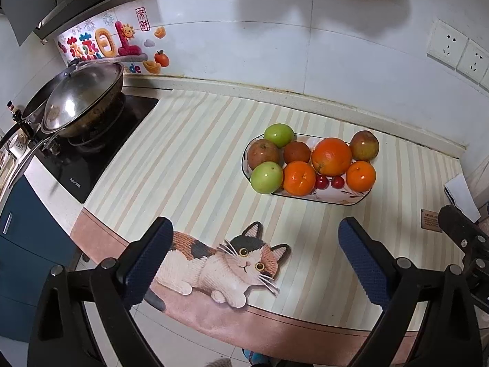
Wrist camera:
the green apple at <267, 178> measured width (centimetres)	5.7
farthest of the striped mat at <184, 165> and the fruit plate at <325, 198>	striped mat
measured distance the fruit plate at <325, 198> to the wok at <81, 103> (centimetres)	62.4
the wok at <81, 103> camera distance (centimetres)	39.6
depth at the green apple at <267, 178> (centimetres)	35.1
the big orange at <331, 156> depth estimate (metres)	0.378
